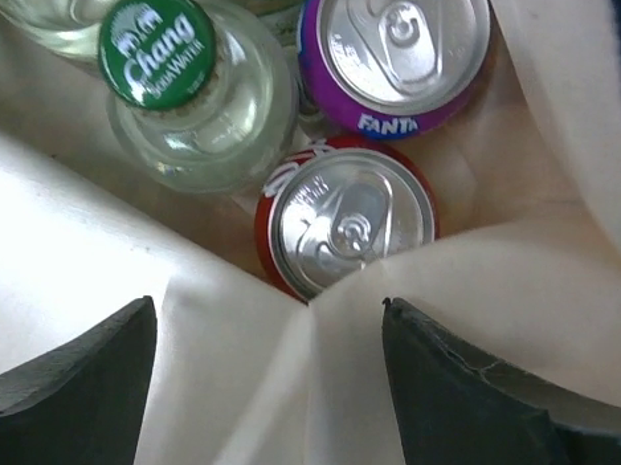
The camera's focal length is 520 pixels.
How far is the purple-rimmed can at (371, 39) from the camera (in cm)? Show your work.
True size ≈ 5.9 cm
Endpoints: (298, 39), (487, 39)
Size in pixels = 487 − 298 = 189 px
Depth = focal length × true size ÷ size in pixels = 520 × 5.9 ÷ 189 = 16.2 cm
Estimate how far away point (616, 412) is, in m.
0.074
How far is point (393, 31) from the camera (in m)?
0.160
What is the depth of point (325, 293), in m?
0.164
